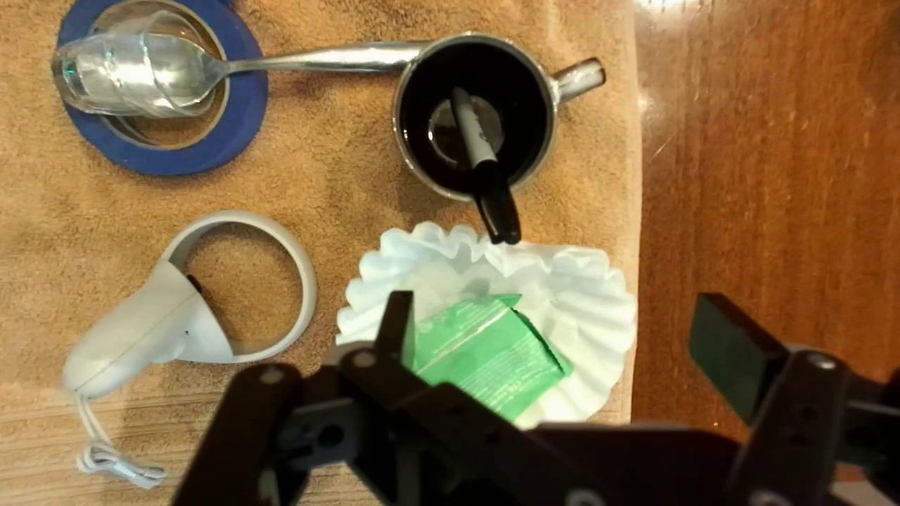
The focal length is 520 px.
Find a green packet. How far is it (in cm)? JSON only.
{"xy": [492, 351], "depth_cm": 30.0}
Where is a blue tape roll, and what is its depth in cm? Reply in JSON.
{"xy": [246, 106], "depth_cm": 28.9}
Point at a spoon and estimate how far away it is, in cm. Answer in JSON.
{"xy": [324, 61], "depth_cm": 28.0}
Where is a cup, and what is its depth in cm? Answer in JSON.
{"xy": [531, 98], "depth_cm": 24.4}
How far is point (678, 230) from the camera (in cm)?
32.8
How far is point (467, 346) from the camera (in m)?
0.298
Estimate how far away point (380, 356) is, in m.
0.118
